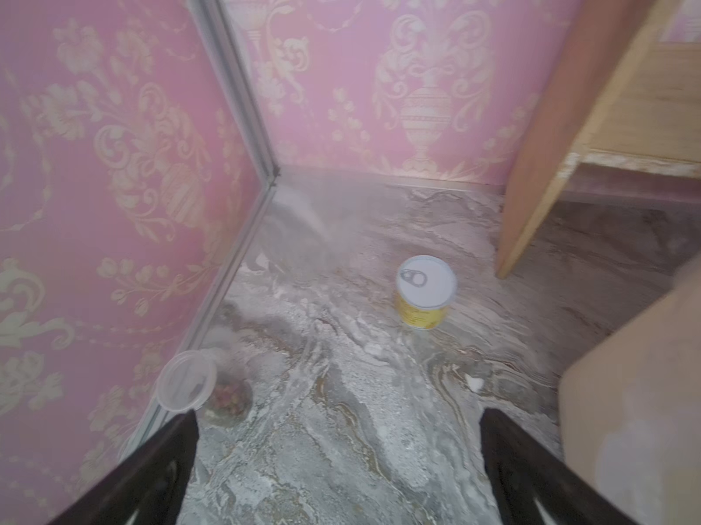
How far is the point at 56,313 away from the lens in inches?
11.76

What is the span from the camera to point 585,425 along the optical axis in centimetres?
27.9

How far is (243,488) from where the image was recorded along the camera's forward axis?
33.5 centimetres

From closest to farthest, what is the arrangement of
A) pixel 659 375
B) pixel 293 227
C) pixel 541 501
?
pixel 541 501
pixel 659 375
pixel 293 227

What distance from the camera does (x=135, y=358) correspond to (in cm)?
40.3

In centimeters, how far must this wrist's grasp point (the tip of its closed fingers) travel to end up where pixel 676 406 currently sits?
17.7

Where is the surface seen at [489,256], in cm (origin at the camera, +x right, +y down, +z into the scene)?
(21.3, -0.9, 46.7)

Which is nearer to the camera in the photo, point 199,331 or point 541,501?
point 541,501

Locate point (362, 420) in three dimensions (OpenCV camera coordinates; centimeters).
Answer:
(1.3, 18.0, 36.2)

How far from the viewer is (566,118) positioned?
0.297 m

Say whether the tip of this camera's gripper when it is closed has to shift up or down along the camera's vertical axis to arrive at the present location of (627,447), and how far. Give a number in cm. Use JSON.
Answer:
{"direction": "down", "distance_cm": 4.9}

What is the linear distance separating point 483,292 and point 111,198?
0.496m

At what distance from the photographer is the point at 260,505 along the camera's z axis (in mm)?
326

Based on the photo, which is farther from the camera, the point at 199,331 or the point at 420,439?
the point at 199,331

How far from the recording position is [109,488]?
0.062m

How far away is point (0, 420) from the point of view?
26.6 centimetres

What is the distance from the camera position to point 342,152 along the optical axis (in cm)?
58.5

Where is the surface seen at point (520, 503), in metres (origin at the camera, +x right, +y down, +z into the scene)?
(0.046, 0.061, 0.083)

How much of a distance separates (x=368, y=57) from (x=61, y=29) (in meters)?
0.358

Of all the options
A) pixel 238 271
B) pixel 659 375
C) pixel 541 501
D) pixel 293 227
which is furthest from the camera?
pixel 293 227

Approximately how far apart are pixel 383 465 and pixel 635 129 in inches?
15.55

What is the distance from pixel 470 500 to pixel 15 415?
465 mm

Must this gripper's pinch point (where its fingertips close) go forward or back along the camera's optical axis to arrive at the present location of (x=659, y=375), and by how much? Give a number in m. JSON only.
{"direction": "forward", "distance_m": 0.083}

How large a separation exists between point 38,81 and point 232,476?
16.80 inches

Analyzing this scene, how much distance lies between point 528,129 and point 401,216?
8.86 inches

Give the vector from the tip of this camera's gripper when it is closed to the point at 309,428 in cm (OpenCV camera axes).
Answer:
(-4.8, 14.2, 26.6)

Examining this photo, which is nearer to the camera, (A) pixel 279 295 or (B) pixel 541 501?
(B) pixel 541 501
